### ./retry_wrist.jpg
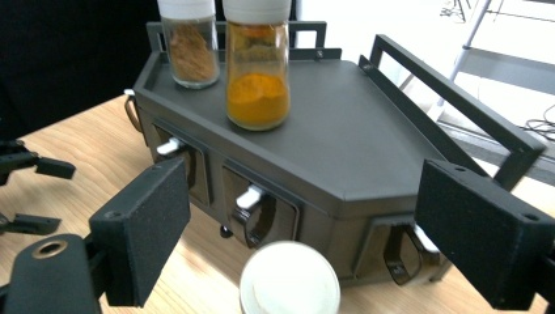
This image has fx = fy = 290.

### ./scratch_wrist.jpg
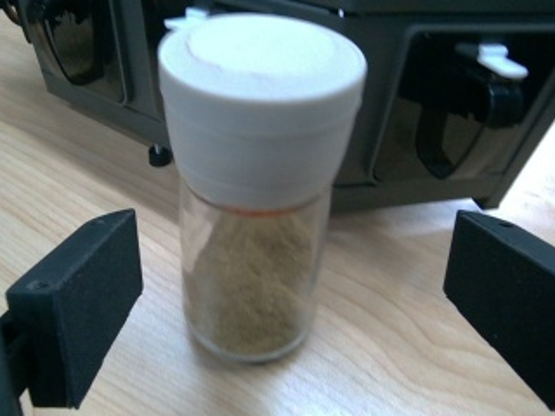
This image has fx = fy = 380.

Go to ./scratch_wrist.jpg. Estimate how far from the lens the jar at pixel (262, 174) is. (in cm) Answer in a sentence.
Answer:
The distance between the lens and the jar at pixel (262, 174) is 9.1 cm.
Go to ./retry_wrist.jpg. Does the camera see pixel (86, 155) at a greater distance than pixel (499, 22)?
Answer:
No
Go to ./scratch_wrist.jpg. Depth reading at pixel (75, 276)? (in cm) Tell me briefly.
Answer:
Measured from the camera, pixel (75, 276) is 6.6 cm away.
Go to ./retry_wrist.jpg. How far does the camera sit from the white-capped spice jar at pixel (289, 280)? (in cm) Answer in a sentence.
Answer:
The estimated depth of the white-capped spice jar at pixel (289, 280) from the camera is 14.9 cm.
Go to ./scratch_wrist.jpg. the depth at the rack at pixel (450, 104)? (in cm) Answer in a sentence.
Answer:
The camera sees the rack at pixel (450, 104) at a depth of 16.3 cm.
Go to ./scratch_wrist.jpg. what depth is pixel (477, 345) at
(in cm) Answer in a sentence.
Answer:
From where the picture was taken, pixel (477, 345) is about 17.1 cm away.
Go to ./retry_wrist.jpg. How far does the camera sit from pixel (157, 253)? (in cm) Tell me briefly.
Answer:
Measured from the camera, pixel (157, 253) is 7.7 cm away.
